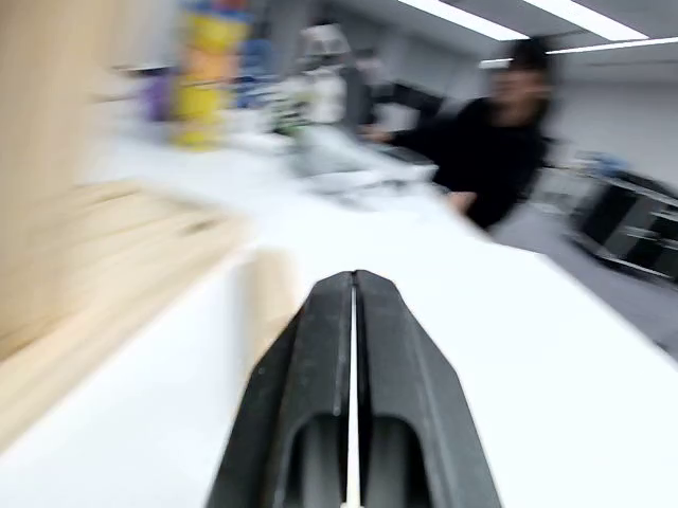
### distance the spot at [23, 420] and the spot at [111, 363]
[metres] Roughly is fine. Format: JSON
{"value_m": 0.04}

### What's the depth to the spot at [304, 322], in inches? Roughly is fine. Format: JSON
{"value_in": 3}

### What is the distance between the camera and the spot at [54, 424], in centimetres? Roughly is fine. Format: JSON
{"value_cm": 14}

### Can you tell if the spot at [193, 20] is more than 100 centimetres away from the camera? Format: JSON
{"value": false}

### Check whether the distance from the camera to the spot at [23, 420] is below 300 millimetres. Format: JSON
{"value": true}

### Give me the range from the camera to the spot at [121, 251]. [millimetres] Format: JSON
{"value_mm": 222}

